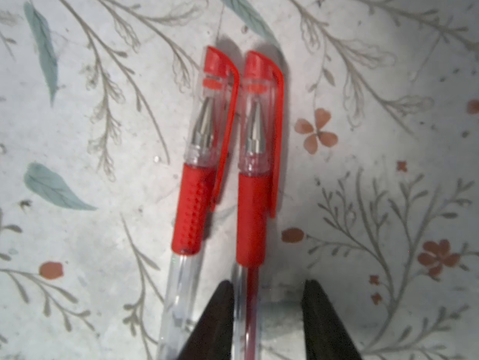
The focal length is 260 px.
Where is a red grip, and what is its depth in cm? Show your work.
Position in the image: (197, 181)
Edges: (186, 254), (200, 167)
Size in the image = √((200 - 186)² + (254 - 167)²) = 88 px
True size ≈ 2.9 cm
Depth = focal length × true size / size in the image = 260 × 2.9 / 88 = 8.6 cm
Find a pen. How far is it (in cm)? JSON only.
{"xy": [215, 94], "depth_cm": 8.6}
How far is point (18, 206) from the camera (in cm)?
10.5
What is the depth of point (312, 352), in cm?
8.4
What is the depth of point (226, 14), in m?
0.088
